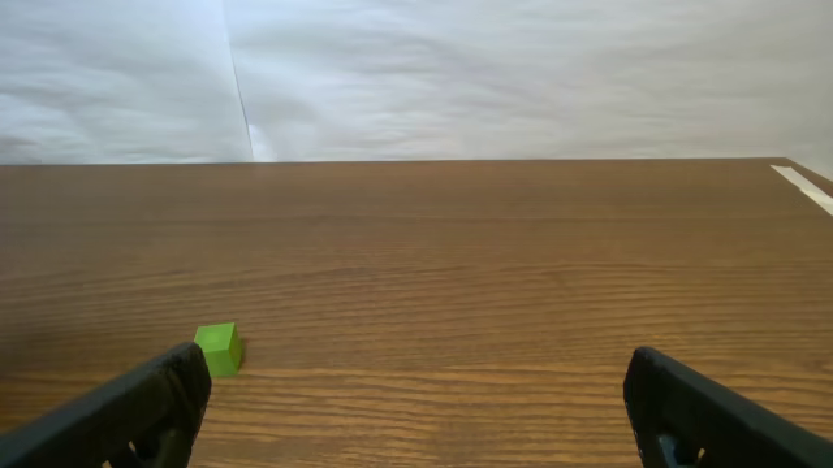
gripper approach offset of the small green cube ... 0.132 metres.
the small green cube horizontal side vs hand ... Left.
